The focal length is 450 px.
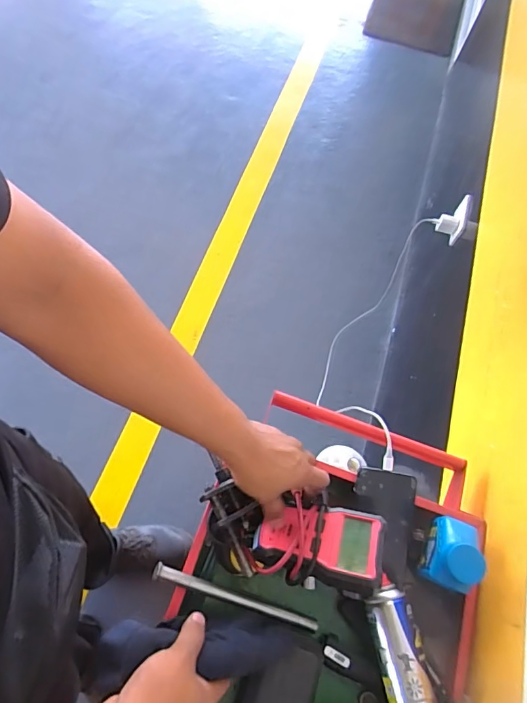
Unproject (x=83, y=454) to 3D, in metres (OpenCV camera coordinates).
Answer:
(-0.486, 0.279, 1.211)

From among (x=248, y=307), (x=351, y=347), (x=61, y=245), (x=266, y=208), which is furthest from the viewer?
(x=266, y=208)

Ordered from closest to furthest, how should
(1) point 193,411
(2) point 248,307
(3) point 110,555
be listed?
(1) point 193,411 < (3) point 110,555 < (2) point 248,307

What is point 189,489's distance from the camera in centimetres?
124.3

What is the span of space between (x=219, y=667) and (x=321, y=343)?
106.0 centimetres

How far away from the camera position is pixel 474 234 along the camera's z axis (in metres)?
1.105

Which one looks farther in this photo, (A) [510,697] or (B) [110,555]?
(B) [110,555]

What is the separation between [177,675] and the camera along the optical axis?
395 millimetres

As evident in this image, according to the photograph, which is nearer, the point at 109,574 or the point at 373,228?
the point at 109,574

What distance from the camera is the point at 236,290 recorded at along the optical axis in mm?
1604

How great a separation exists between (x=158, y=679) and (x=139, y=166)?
1752mm

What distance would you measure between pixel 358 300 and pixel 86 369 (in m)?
1.228

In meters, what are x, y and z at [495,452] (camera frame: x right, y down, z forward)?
(0.319, 0.139, 0.616)

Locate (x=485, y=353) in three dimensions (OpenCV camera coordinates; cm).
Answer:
(38.2, 0.4, 77.2)

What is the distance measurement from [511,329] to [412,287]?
71.3cm

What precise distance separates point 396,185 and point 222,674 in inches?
68.11

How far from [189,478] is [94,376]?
95.6cm

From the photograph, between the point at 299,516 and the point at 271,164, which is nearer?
the point at 299,516

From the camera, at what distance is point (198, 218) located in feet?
5.708

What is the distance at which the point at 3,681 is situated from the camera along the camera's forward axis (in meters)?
0.361

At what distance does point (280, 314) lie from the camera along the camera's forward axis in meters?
1.529

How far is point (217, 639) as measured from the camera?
473mm

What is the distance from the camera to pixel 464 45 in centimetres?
200.8
